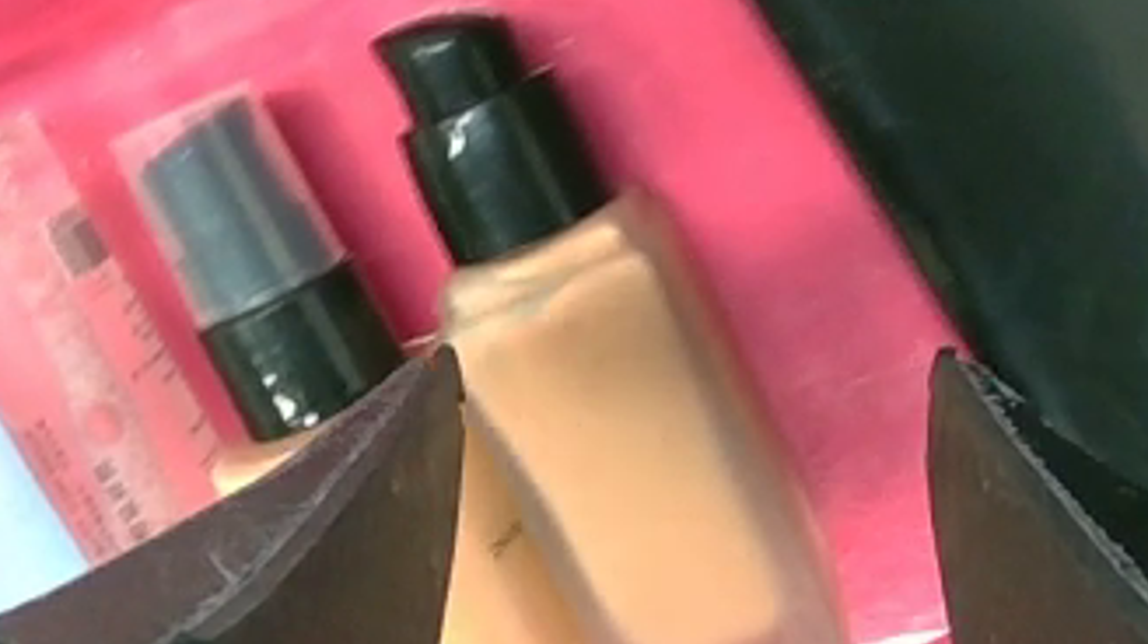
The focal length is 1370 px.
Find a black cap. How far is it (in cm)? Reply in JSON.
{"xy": [495, 148], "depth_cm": 17.7}
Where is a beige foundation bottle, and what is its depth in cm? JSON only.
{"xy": [582, 327], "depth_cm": 17.3}
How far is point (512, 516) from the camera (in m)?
0.182
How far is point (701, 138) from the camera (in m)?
0.196
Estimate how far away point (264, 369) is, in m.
0.177
